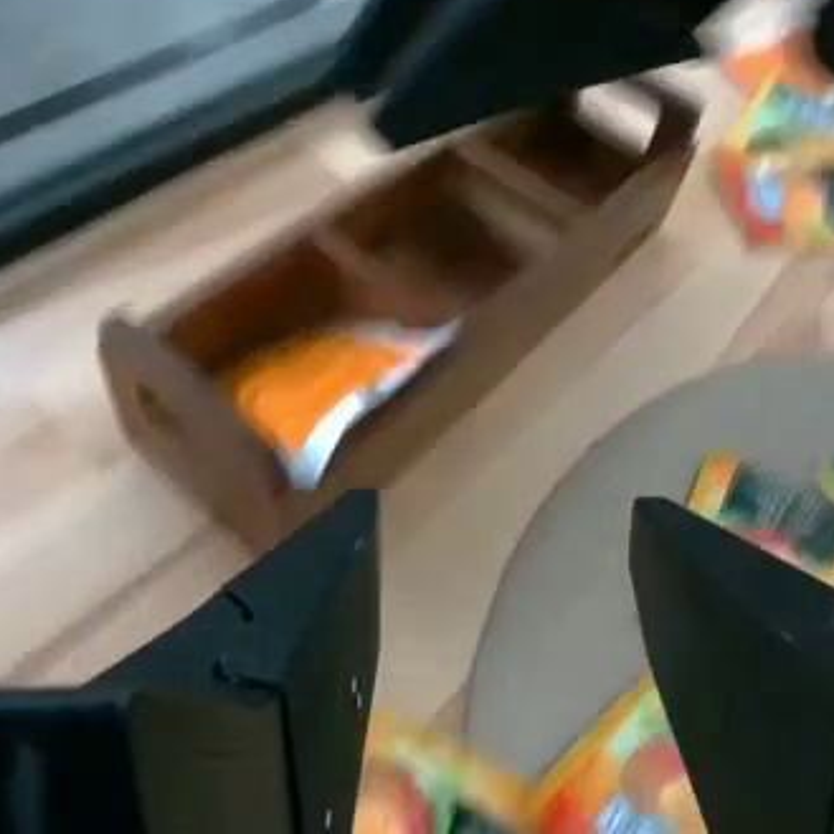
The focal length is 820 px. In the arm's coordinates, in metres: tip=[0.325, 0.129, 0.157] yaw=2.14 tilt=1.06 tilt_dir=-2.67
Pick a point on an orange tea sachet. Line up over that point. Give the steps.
Orange tea sachet: at (338, 384)
Going straight down, the gripper lands at: (387, 802)
Offset right in the picture ~ -0.026 m
Offset up in the picture ~ 0.107 m
Picture right, in the arm's axes = (cos(yaw), sin(yaw)) = (cos(2.14), sin(2.14)) = (-0.539, 0.842)
Picture up, in the arm's axes = (-sin(yaw), cos(yaw)) = (-0.842, -0.539)
Move = offset right * picture right + offset up * picture up = -0.026 * (-0.539, 0.842) + 0.107 * (-0.842, -0.539) = (-0.076, -0.080) m
Target = tip + move = (0.325, 0.129) + (-0.076, -0.080) = (0.249, 0.049) m
Distance to move = sqrt((-0.076)**2 + (-0.080)**2) = 0.110 m
Lined up before the move (within 0.02 m)? 0.110 >= 0.02, so no
